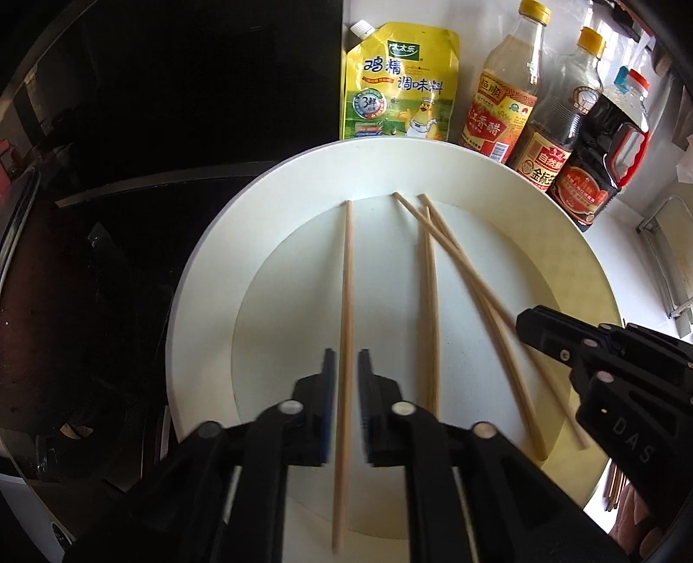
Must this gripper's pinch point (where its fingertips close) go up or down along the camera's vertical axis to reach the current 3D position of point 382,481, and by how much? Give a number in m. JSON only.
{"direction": "down", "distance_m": 0.075}

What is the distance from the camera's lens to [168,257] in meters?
0.211

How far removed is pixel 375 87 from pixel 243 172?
174 mm

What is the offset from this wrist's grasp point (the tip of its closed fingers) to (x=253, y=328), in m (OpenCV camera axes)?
(-0.059, -0.010, 0.033)

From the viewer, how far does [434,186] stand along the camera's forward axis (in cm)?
20.8

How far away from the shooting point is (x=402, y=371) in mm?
154

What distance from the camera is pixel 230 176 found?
0.866ft

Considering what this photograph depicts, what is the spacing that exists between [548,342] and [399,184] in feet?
0.546

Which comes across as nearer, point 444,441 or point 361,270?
point 444,441

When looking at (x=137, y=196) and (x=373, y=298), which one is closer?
(x=373, y=298)

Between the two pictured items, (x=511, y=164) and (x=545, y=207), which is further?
(x=511, y=164)

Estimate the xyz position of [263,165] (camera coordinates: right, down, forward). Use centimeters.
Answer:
(-9.1, -13.8, 26.1)

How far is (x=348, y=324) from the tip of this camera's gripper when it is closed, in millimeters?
37

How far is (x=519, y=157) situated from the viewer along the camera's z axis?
237mm

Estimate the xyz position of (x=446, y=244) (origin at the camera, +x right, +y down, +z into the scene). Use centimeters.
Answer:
(7.8, -3.5, 19.3)

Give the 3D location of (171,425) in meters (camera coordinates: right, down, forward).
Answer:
(-0.130, 0.101, 0.148)

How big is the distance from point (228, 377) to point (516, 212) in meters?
0.254

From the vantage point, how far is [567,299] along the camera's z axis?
170mm

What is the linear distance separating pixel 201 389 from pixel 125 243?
9.15 inches

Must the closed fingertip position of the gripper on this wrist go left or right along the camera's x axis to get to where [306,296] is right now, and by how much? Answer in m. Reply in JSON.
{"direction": "left", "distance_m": 0.026}

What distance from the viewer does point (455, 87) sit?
21.2 centimetres

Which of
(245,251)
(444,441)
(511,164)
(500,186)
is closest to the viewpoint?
(444,441)

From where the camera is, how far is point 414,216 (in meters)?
0.208

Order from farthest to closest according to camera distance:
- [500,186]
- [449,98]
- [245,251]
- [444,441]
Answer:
1. [449,98]
2. [500,186]
3. [245,251]
4. [444,441]

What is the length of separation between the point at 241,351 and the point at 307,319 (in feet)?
0.156

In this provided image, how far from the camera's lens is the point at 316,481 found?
121 millimetres
